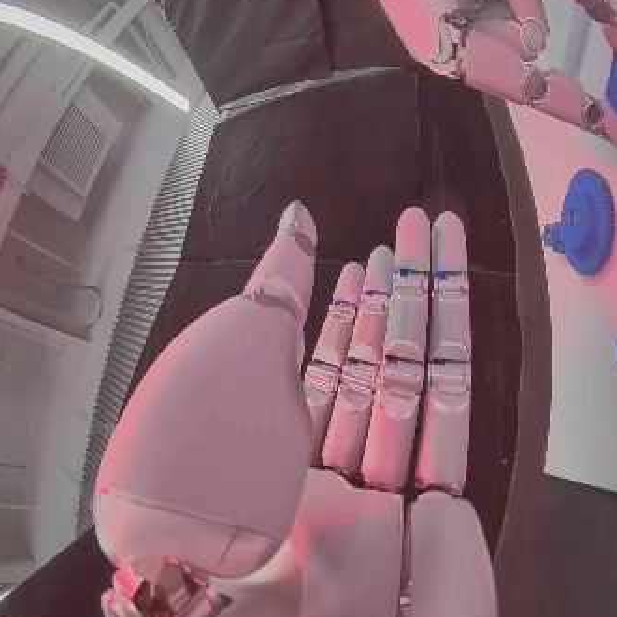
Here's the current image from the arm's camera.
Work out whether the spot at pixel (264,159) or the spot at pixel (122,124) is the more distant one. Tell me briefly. It's the spot at pixel (122,124).
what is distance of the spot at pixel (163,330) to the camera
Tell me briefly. Somewhere near 100.8 cm.
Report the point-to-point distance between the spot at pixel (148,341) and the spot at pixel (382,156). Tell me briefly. Approximately 116.6 cm.
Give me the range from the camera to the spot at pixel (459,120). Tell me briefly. 74.3 cm from the camera.
